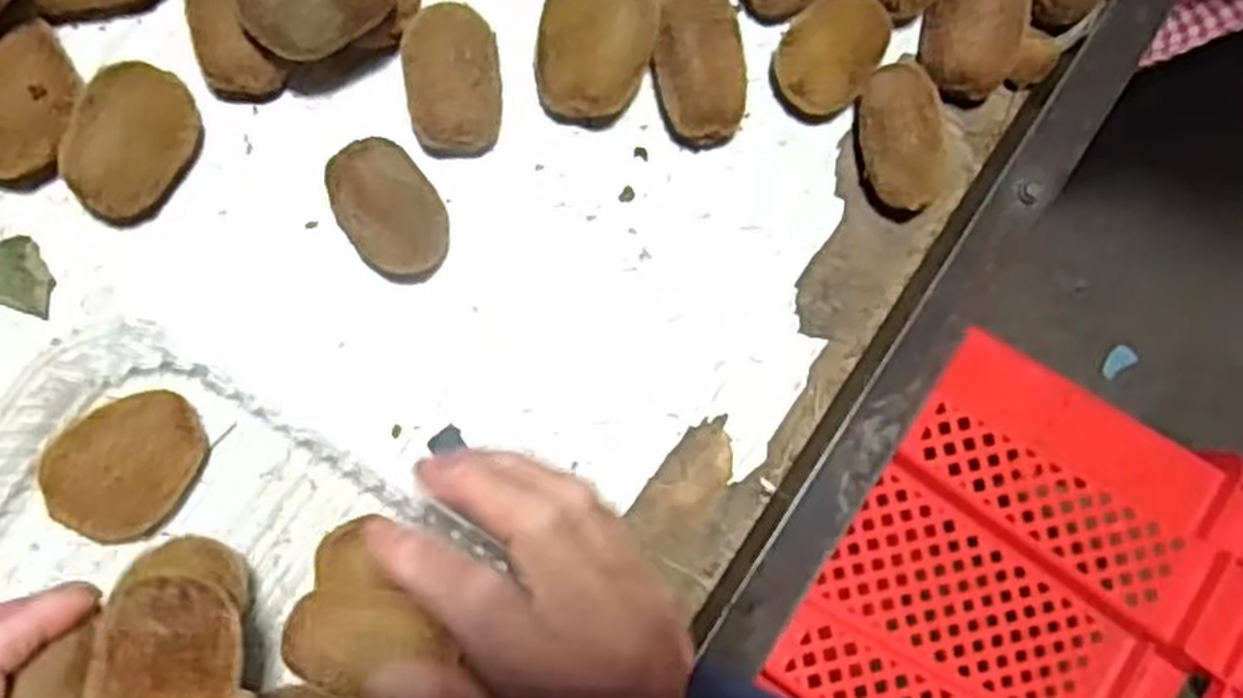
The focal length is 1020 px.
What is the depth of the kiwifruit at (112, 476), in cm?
42.3
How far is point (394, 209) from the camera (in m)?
0.42
